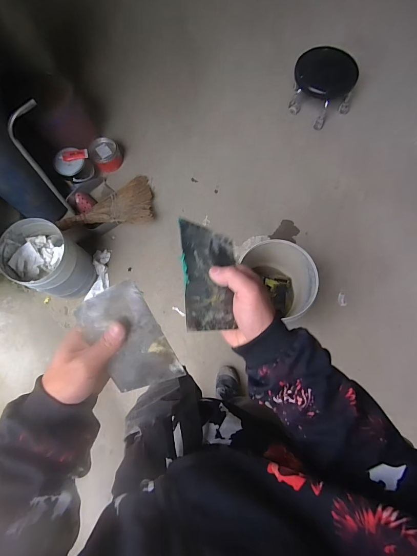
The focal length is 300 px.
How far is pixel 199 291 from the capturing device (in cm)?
31.6

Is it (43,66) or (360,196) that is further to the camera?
(360,196)

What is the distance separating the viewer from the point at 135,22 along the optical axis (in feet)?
6.240

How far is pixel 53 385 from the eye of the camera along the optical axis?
28.9 cm

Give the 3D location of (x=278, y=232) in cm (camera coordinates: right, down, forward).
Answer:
(35.6, -23.2, 149.6)

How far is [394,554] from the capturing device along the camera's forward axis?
200mm

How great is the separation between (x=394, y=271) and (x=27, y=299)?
6.137 feet

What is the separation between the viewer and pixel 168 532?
233mm

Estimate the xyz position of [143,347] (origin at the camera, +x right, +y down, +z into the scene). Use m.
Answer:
(-0.071, 0.076, 0.326)

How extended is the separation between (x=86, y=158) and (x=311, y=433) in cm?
157.7

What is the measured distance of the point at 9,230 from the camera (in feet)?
3.876

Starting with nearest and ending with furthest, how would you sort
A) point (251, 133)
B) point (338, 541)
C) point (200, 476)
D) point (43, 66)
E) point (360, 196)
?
1. point (338, 541)
2. point (200, 476)
3. point (43, 66)
4. point (251, 133)
5. point (360, 196)

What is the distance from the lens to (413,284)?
4.943ft

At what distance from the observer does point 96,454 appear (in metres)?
1.236

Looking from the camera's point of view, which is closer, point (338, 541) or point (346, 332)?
point (338, 541)

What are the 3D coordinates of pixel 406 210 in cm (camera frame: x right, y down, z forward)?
(109.8, -37.3, 163.9)

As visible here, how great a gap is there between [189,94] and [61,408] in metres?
1.914

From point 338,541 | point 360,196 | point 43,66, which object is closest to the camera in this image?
point 338,541

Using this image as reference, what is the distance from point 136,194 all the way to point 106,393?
97.0cm

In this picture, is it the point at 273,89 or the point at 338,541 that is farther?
the point at 273,89

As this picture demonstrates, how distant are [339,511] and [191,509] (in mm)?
120

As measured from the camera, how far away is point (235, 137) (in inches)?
64.13

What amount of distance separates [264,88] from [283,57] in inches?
12.07
